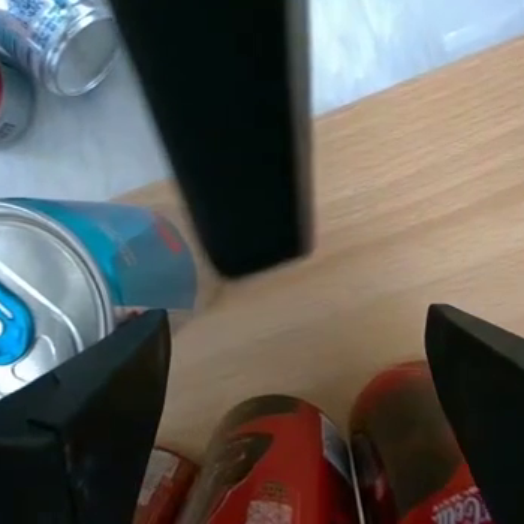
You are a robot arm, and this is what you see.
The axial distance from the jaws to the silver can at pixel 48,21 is 14.9 centimeters.
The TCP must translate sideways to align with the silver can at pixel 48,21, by 10.3 centimeters left.
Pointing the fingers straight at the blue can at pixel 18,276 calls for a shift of 5.7 centimeters left and 1.7 centimeters up.
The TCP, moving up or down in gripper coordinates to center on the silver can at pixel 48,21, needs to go 7.8 centimeters up.
